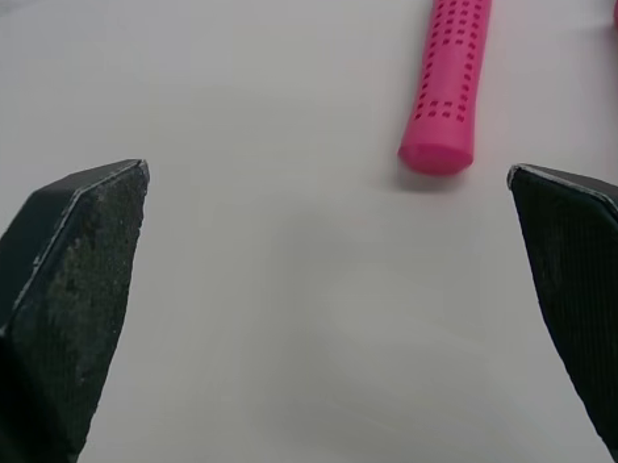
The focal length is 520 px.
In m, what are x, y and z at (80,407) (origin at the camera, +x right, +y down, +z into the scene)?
(-0.030, 0.023, 0.069)

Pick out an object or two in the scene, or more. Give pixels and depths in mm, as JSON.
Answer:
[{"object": "hammer handle", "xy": [449, 62], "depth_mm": 179}]

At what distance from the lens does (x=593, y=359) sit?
0.072 m

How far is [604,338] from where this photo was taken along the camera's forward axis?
0.227 ft

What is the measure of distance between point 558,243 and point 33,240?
7.5cm

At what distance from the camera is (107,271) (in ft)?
0.251

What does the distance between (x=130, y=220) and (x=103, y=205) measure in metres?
0.013

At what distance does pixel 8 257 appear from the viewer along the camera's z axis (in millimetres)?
61

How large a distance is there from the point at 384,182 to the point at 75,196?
0.121 m

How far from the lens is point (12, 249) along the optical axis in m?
0.062

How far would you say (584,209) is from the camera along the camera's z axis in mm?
73

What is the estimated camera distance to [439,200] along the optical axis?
0.163 meters

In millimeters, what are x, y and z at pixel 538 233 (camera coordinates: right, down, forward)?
(39, 0, 87)

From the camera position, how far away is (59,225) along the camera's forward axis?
2.56 inches

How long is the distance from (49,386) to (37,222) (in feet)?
0.067
